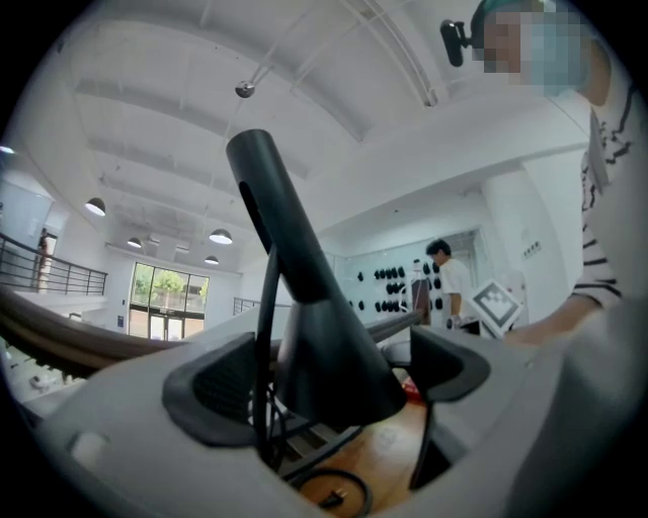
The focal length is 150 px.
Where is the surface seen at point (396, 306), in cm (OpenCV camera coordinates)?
(161.6, 121.3, 344.9)

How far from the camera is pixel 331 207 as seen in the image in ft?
8.421

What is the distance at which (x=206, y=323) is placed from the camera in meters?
5.086

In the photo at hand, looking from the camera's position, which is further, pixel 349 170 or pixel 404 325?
pixel 349 170

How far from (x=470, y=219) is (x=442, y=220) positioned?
0.609 metres

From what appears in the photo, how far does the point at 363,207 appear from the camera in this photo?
2.043 metres

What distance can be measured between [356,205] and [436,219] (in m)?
2.284

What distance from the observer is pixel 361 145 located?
7.893 ft

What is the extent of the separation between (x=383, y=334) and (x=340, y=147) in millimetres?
3255

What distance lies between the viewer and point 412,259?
3.441 metres

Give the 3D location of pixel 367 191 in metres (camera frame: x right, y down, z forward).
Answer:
(0.533, -0.932, 2.067)

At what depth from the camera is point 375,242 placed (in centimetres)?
418.5

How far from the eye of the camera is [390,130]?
2009 mm

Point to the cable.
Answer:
[266,333]

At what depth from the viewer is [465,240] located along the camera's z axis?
278.5 cm

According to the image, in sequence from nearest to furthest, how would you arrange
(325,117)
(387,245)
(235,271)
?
(325,117), (387,245), (235,271)

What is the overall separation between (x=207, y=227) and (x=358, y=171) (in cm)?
536.7

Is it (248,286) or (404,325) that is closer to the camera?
(404,325)
